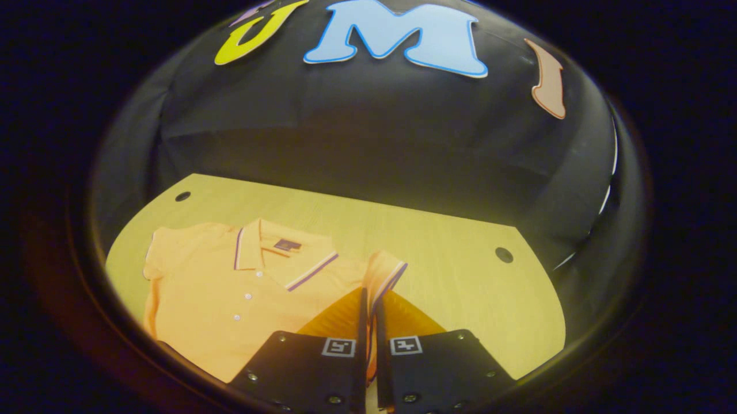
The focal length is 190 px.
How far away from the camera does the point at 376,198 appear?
0.41 meters

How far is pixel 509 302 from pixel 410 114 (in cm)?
42.0

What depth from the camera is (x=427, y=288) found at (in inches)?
9.44

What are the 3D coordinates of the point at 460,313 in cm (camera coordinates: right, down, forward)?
(13.2, 16.5, 20.3)

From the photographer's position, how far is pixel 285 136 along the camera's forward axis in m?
0.33

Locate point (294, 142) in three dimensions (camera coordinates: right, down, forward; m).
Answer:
(-0.158, -0.166, 0.341)

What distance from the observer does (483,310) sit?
0.20 metres

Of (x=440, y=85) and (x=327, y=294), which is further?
(x=440, y=85)

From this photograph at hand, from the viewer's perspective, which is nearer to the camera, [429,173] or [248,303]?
[248,303]

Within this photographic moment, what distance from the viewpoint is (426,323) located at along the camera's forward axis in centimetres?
8.1

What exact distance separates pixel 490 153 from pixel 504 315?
1.159 ft

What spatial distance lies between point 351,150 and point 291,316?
334 mm

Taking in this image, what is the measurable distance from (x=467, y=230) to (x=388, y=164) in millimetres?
243

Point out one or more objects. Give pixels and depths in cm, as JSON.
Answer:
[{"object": "yellow desk", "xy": [460, 271], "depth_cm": 27.3}, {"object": "collar", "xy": [270, 253], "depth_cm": 24.5}, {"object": "orange polo shirt", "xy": [230, 299], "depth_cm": 16.5}]

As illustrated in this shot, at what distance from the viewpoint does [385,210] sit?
1.301 feet

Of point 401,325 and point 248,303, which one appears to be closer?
point 401,325

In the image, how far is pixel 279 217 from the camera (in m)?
0.33

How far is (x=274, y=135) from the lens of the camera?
0.33 metres
